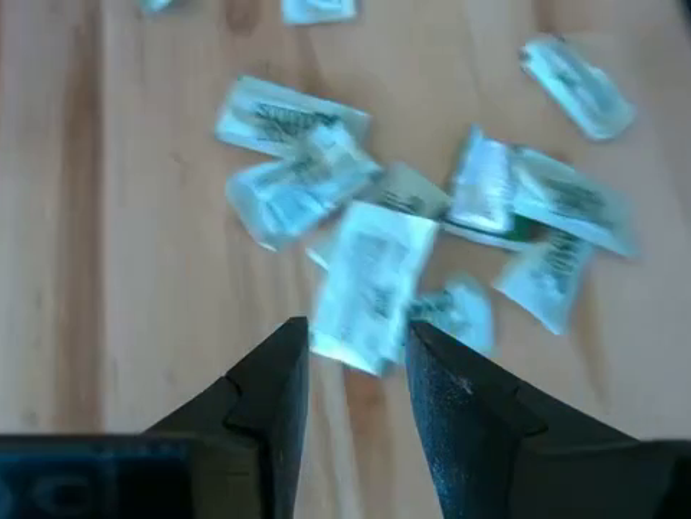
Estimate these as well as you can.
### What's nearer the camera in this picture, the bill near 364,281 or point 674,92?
It looks like the bill near 364,281 is nearer.

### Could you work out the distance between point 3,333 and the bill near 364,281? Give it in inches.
Straight line: 5.3 in.

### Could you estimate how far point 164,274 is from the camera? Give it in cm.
I'd estimate 18.0 cm.

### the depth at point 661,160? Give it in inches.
Roughly 9.4 in.

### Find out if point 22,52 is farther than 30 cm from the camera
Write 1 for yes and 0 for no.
0

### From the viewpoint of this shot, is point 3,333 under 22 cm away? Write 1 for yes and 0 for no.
1

